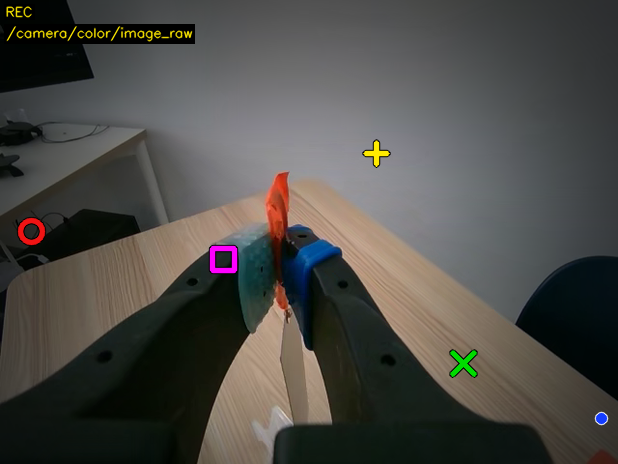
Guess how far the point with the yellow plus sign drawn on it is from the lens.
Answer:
99.5 cm
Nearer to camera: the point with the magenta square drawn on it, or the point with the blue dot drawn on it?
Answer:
the point with the magenta square drawn on it
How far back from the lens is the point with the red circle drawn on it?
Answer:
124.6 cm
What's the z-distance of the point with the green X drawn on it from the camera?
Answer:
46.1 cm
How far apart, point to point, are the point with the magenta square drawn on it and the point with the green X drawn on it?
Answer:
44.6 cm
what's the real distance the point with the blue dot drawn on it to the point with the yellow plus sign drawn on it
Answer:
73.4 cm
